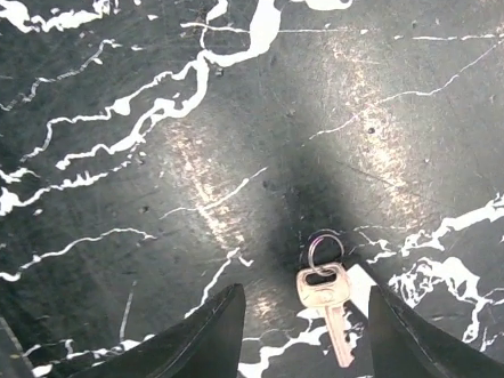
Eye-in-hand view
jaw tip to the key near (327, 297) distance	60mm
